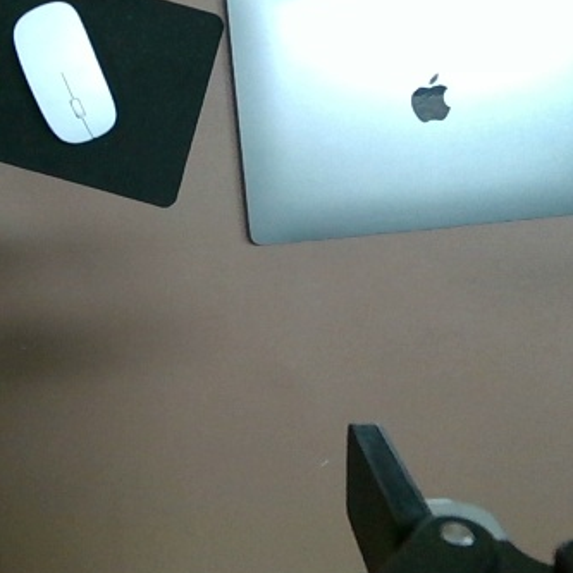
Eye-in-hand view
**Question:** How far sideways, vertically and forward or back is the silver-grey laptop at (434,95) from the tool tip? Report lengths in centimetres. Digits only. Count right and down and forward as positive.
**Answer:** 19.8, -10.5, 37.3

